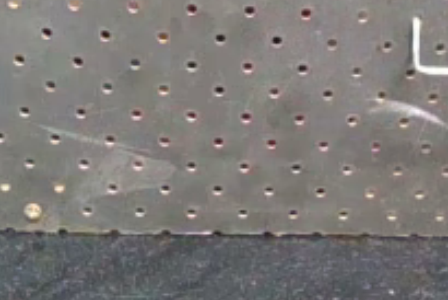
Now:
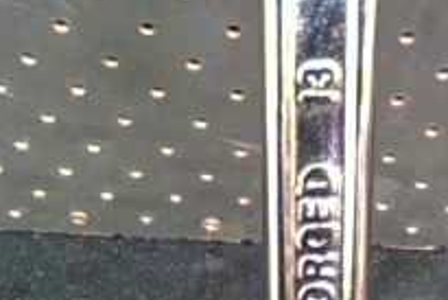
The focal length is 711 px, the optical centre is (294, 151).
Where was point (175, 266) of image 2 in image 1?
[1, 247]
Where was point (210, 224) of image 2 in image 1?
[32, 210]
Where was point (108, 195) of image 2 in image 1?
out of view
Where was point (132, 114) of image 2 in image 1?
out of view
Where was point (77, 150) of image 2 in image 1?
out of view
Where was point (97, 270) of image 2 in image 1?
out of view
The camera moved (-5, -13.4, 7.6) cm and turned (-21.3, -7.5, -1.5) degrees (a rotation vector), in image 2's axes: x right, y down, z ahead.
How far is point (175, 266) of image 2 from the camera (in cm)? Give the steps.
In image 1: (1, 247)
Lens distortion: small
With the camera's turn undone = (1, 247) rotated by (21.3, 7.5, 1.5) degrees = (102, -26)
Shift in y = -26 - 266 = -292 px
Pixels from centre = -26 - 151 = -177 px
Depth = (focal length · move down - pixels from centre · move ahead) / shift = (711 · (-13.4) - (-177) · 7.6) / (-292) = (-9527.4 - (-1345.2)) / (-292) = -8182.2 / (-292) = 28.0 cm
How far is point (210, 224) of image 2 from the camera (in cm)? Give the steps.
In image 1: (32, 210)
Lens distortion: small
With the camera's turn undone = (32, 210) rotated by (21.3, 7.5, 1.5) degrees = (128, -64)
Shift in y = -64 - 224 = -288 px
Pixels from centre = -64 - 151 = -215 px
Depth = (focal length · move down - pixels from centre · move ahead) / shift = (711 · (-13.4) - (-215) · 7.6) / (-288) = (-9527.4 - (-1634)) / (-288) = -7893.4 / (-288) = 27.4 cm
